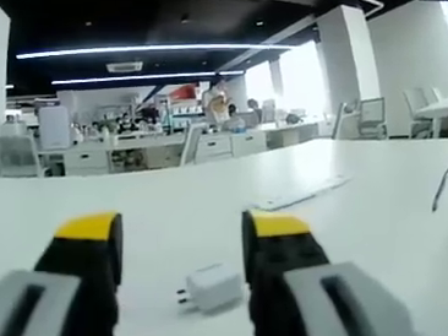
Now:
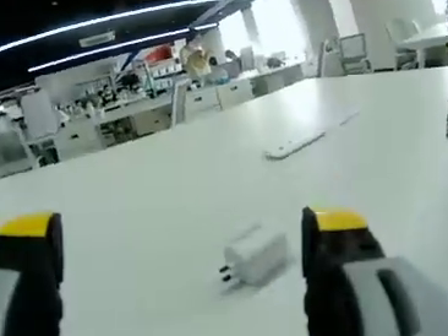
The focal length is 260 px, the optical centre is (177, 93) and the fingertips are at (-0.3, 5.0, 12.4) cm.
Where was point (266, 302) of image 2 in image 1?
[217, 327]
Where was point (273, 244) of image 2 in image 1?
[228, 281]
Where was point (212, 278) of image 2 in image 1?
[171, 301]
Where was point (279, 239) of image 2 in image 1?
[234, 278]
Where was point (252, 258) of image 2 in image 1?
[208, 287]
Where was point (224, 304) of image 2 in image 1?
[179, 324]
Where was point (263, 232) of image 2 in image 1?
[222, 270]
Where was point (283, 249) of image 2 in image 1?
[237, 287]
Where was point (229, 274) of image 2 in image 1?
[185, 297]
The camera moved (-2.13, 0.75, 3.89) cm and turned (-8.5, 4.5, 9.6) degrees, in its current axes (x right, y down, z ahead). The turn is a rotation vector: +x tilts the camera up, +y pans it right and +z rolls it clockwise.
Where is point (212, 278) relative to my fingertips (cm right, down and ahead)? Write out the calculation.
Same point in image 1: (171, 301)
Lens distortion: too large to triangulate
Estimated depth ≈ 19.4 cm
Right of the camera ≈ 3.2 cm
Down from the camera ≈ 17.1 cm
From the fingertips = (right, down, depth) - fingertips = (3.2, 17.1, 19.4) - (-0.3, 5.0, 12.4) = (3.5, 12.1, 7.0) cm
Between the fingers? no
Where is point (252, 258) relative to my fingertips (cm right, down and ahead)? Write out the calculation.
Same point in image 1: (208, 287)
Lens distortion: noticeable, but triangulation still works here
Corrected for the turn = (208, 287) rotated by (8.5, -4.5, -9.6) degrees = (211, 226)
Shift in x = 211 - 252 = -41 px
Pixels from centre = 211 - 177 = 34 px
Depth = (focal length * move right - pixels from centre * move ahead) / shift = (260 * (-2.13) - 34 * 3.89) / (-41) = (-553.8 - 132.26) / (-41) = -686.06 / (-41) = 16.7 cm
Right of the camera ≈ 5.9 cm
Down from the camera ≈ 12.8 cm
From the fingertips = (right, down, depth) - fingertips = (5.9, 12.8, 16.7) - (-0.3, 5.0, 12.4) = (6.2, 7.8, 4.3) cm
Between the fingers? no
